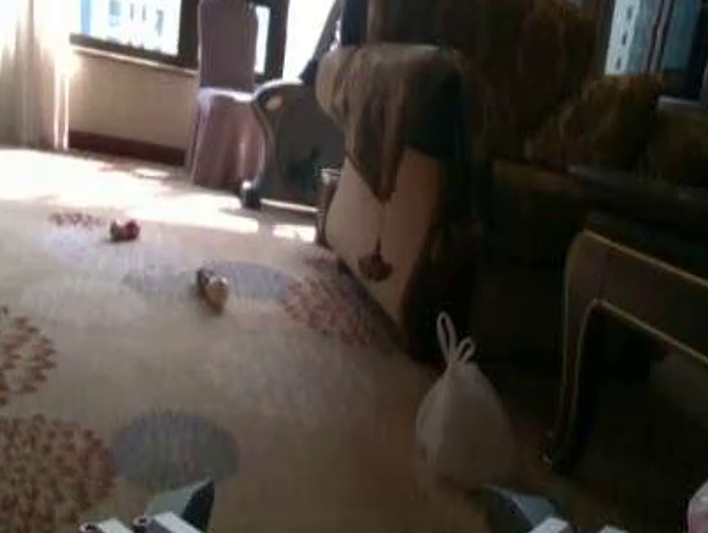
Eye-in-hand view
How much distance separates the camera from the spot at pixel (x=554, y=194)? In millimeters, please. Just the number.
1687
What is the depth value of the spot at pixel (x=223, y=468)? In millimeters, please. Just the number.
1029
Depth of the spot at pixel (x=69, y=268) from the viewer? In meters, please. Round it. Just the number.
1.75
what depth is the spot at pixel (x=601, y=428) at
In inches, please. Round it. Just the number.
61
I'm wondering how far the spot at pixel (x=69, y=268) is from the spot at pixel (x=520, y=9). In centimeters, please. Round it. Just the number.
177
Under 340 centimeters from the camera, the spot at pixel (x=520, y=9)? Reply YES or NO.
YES.
